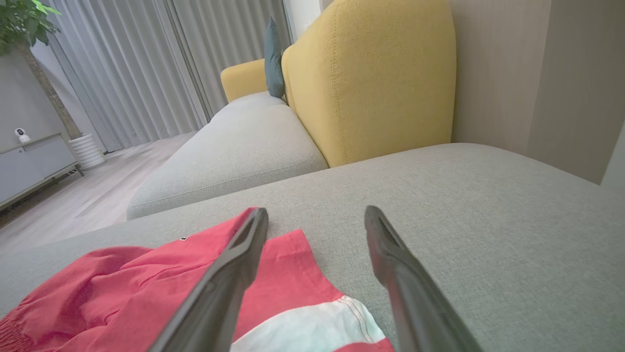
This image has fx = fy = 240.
Query: What depth does the camera see pixel (x=270, y=251) at? Roughly is fine. Spell it out.
Result: two hundred twenty-six millimetres
Query: Range to pixel (x=356, y=336)? Roughly is fine. Spell it out.
Result: one hundred fifty-five millimetres
Query: Give me the range from the camera to pixel (x=516, y=257). Roughly is fine. Spell it out.
Result: two hundred five millimetres
Query: Let me know the depth of pixel (x=505, y=33). Roughly is fine. Spell it out.
Result: four hundred sixteen millimetres
Query: More than 1000 millimetres between the camera and pixel (x=93, y=38)? Reply YES or NO.
Result: YES
Query: I'm wondering how far pixel (x=356, y=336) is from pixel (x=540, y=22). Roughly is fine. Spell it out.
Result: five hundred thirty millimetres
Query: does pixel (x=540, y=22) sit further than 200 millimetres away from the lens
Reply YES or NO.
Result: YES
Query: What's the depth of pixel (x=307, y=293) in this frame? Roughly is fine. Spell it out.
Result: one hundred ninety-eight millimetres
